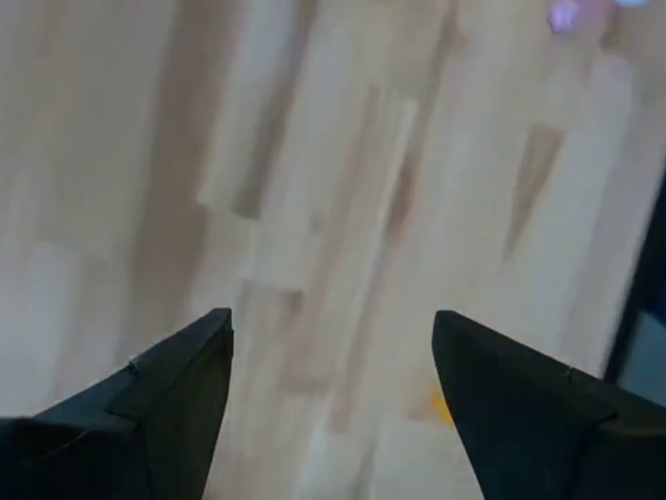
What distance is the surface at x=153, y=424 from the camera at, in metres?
0.059 metres
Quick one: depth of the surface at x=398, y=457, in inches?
14.1 inches
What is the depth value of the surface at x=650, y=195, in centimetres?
40.0 centimetres
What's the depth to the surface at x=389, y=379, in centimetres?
34.8 centimetres
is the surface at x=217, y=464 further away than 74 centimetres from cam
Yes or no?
no
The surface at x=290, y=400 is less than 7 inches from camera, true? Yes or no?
no
